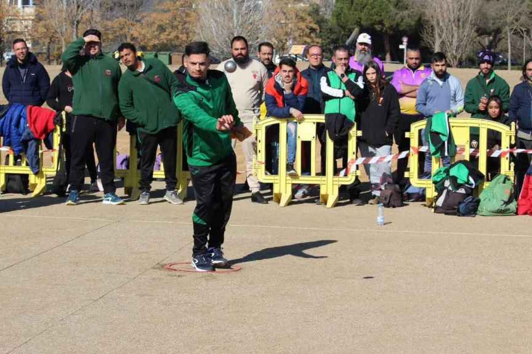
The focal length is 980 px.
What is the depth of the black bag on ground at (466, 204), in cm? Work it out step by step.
Endpoints: (457, 206), (478, 206)
True span ≈ 24.7 cm
Span in the image = 478 − 457 = 21 px
Depth = focal length × true span ÷ span in the image = 980 × 24.7 ÷ 21 = 1152.7 cm
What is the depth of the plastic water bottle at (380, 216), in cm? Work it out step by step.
Endpoints: (379, 203), (381, 225)
True span ≈ 25.0 cm
Span in the image = √((381 − 379)² + (225 − 203)²) = 22 px
Depth = focal length × true span ÷ span in the image = 980 × 25.0 ÷ 22 = 1113.6 cm
